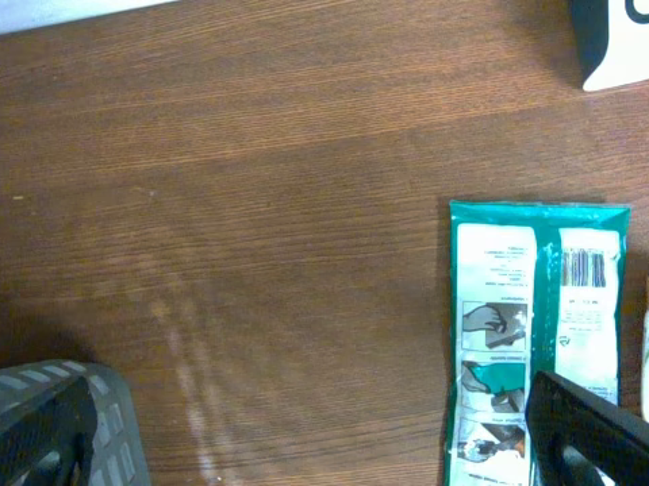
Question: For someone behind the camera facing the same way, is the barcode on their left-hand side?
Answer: No.

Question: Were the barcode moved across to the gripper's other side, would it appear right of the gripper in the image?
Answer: No.

